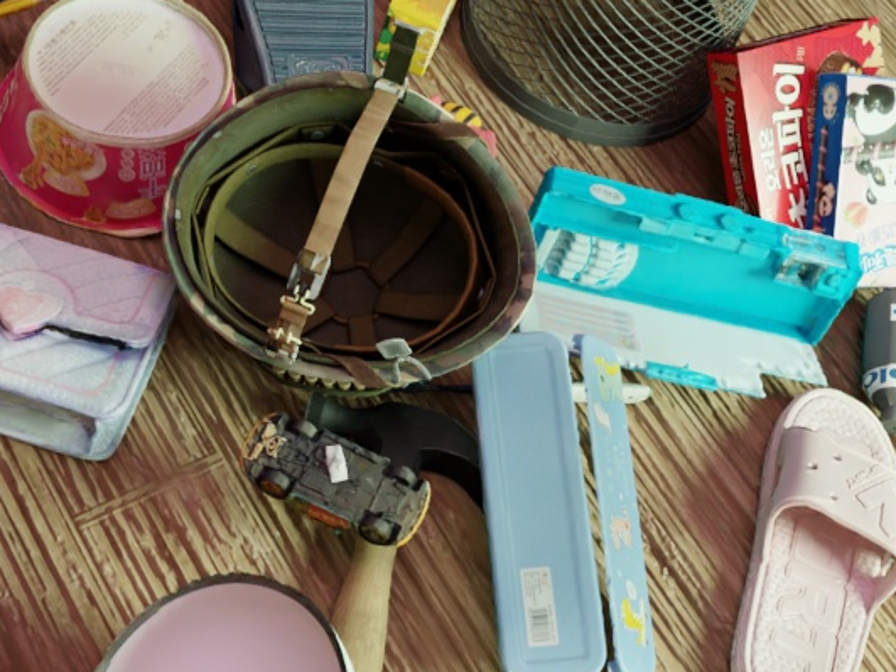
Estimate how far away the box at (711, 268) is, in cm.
104.4
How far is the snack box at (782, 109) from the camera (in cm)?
114.8
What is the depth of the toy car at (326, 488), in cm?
90.0
